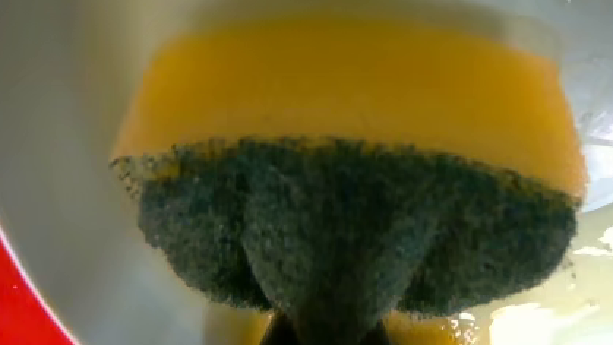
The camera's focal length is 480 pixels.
### Distance of the point at <70, 124> from the lens?
The point at <70, 124> appears at a camera distance of 8cm.

### Depth to the point at <173, 119>, please.
The point at <173, 119> has a depth from the camera of 7cm.

### Determine whether the point at <38, 180> is positioned at a distance of less than 6.2cm from the camera.
No

### Give me the range from the camera to the point at <268, 6>.
The range from the camera to the point at <268, 6> is 7cm.

### How far off is the point at <544, 16> from whoever took this picture?
From the lens, the point at <544, 16> is about 7cm away.

### Determine the distance from the point at <360, 312> to the point at <38, 180>.
As the crow flies, the point at <360, 312> to the point at <38, 180> is 6cm.

### I'd like to know the distance between the point at <70, 124> and the point at <226, 95>.
The estimated distance from the point at <226, 95> to the point at <70, 124> is 3cm.

